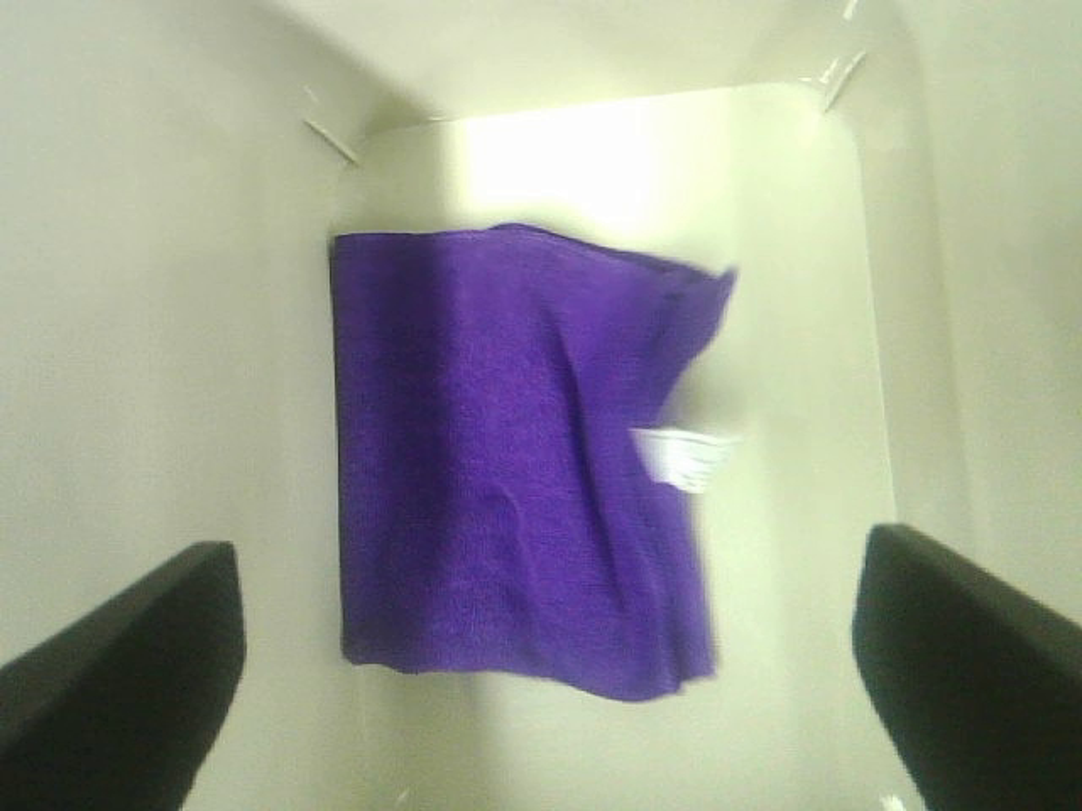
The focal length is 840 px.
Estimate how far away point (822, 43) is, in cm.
33.7
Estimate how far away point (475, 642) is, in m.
0.344
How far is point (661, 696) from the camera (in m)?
0.337
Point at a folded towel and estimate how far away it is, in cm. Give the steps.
Location: (518, 467)
Edge pixels: (511, 672), (535, 227)
Apparent size = sqrt((535 - 511)**2 + (672 - 227)**2) = 446 px
Physical size ~ 18.3 cm
Depth = focal length * physical size / apparent size = 840 * 18.3 / 446 = 34.5 cm
